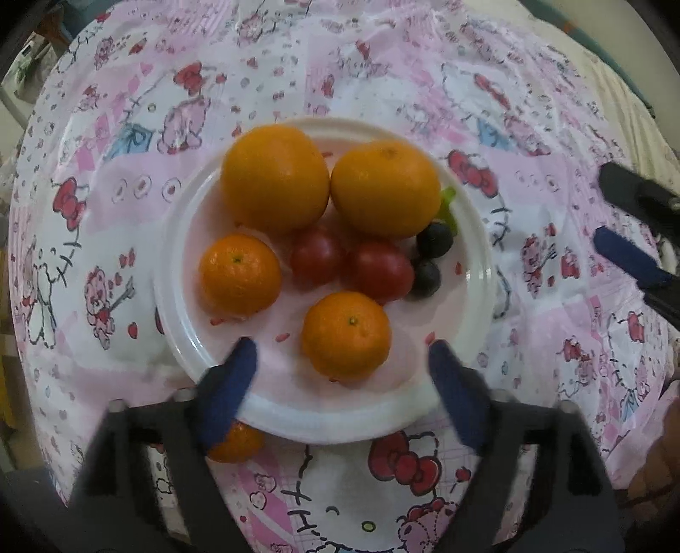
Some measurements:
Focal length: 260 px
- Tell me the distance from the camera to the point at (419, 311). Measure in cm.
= 15.2
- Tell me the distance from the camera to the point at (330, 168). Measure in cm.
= 16.4
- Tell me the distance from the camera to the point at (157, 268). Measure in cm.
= 11.5
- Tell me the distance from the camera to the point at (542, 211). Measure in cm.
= 17.6
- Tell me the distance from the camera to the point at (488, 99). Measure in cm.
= 20.8
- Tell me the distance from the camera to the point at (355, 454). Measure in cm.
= 12.5
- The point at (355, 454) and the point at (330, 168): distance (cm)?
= 17.9
